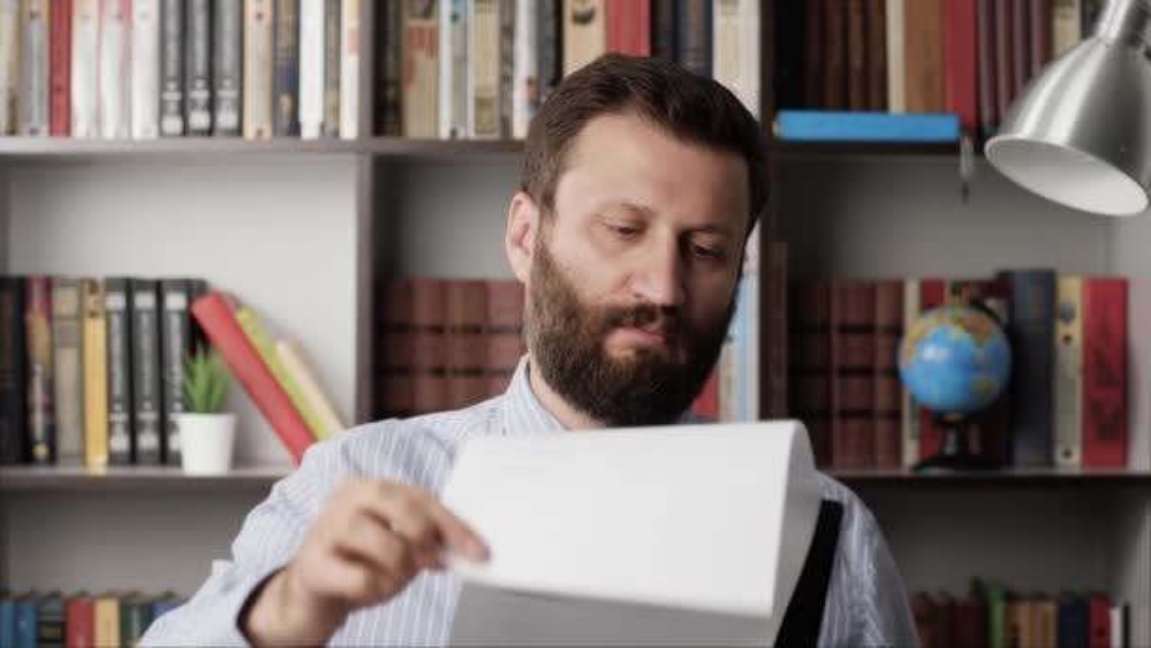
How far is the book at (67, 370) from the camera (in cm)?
241.4
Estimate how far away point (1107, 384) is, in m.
2.42
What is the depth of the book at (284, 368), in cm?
241.8
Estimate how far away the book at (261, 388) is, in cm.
240.6
